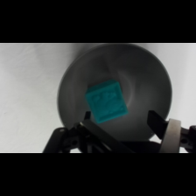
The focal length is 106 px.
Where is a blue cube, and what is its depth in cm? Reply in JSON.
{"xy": [106, 104], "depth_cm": 17.4}
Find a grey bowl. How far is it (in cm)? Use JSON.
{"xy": [70, 83], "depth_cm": 17.8}
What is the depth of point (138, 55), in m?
0.157
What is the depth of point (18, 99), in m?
0.211
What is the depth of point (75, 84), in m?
0.193
